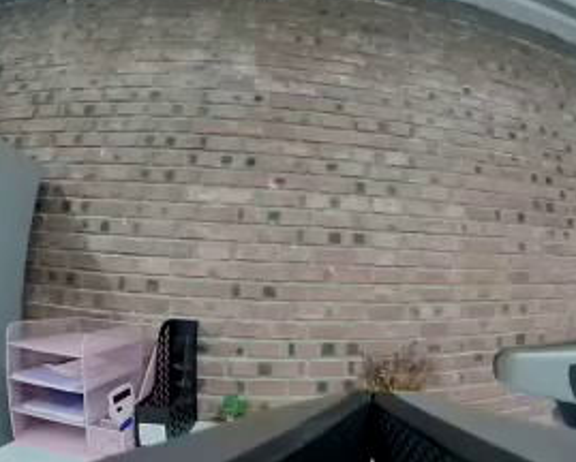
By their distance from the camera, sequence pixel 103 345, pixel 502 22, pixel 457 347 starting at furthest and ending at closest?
1. pixel 502 22
2. pixel 457 347
3. pixel 103 345

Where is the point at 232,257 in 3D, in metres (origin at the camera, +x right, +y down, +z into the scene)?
(-0.171, 0.081, 1.000)

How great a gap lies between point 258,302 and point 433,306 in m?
0.564

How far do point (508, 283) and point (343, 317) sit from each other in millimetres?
620

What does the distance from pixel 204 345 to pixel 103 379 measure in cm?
30.6

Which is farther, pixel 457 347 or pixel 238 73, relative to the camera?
pixel 238 73

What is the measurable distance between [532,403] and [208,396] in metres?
1.136

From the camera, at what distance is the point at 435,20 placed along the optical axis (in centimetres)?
118.2

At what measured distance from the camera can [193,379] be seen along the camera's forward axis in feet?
3.024

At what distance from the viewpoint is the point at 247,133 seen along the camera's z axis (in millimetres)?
1073

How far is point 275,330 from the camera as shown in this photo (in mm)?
960

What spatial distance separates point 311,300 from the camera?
3.199 feet

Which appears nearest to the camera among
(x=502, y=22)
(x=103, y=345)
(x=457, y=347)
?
(x=103, y=345)

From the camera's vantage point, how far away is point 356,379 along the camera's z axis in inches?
36.54

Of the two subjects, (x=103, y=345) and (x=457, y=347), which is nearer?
(x=103, y=345)

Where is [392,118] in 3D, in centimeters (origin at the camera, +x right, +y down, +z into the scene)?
(36.7, -41.2, 108.5)

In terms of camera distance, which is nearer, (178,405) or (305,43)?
(178,405)

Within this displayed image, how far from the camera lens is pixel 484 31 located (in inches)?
46.54

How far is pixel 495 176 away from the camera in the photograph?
1046mm

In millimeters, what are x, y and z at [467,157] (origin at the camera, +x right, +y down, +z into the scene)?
(659, -283, 1060)

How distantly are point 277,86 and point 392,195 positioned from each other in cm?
56.2

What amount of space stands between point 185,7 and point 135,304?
1138 millimetres

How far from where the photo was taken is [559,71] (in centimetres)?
115.3
